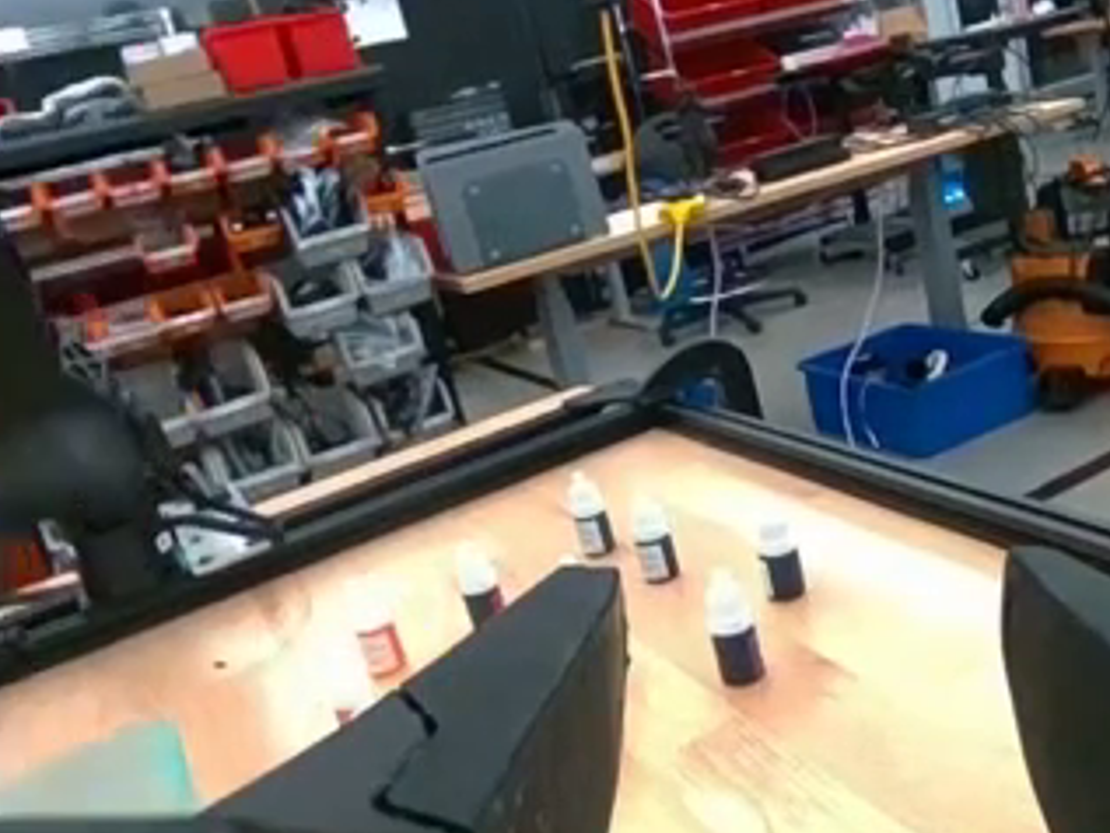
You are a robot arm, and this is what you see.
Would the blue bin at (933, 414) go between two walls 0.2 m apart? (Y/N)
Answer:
N
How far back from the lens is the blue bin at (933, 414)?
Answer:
2.84 m
